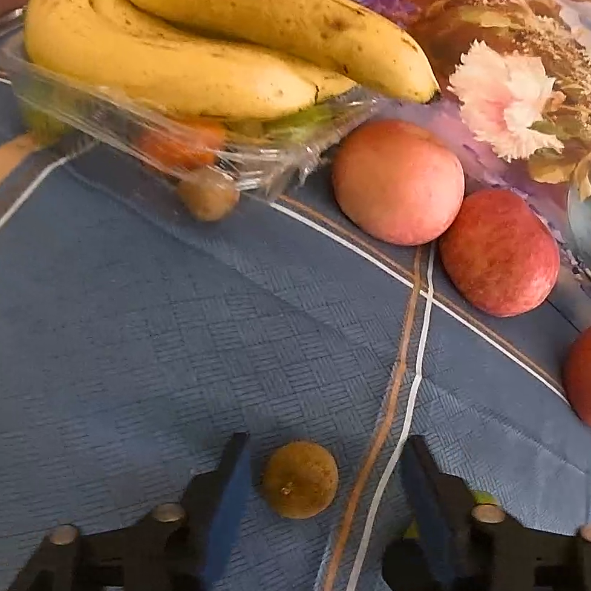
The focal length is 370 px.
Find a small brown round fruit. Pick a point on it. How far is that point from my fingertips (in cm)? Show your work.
Where the fingertips would meet: pixel (322, 439), depth: about 13.1 cm
Small brown round fruit: pixel (300, 487), depth: about 11.1 cm
Ahead = object depth - fingertip depth = 11.1 - 13.1 = -2.0 cm
Right of the fingertips: about -0.7 cm
Down from the fingertips: about 1.1 cm
Total distance = sqrt(ahead^2 + right^2 + down^2) = sqrt((-2.0)^2 + (-0.7)^2 + 1.1^2) = 2.4 cm
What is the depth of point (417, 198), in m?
0.17
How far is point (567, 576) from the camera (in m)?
0.06
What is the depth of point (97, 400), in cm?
10.8
